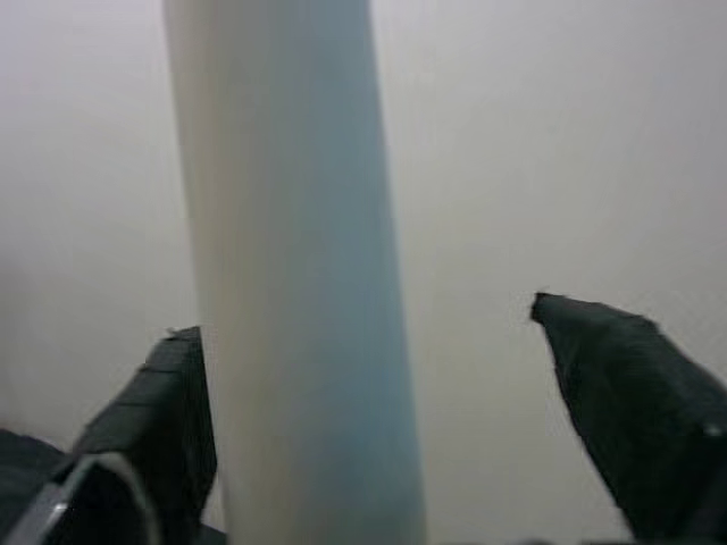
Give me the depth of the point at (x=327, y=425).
0.07 meters
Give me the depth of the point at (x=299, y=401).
0.07 meters
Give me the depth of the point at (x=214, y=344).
0.07 meters
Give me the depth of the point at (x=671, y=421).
0.06 meters
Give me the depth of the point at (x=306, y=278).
0.06 meters
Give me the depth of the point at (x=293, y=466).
0.07 meters
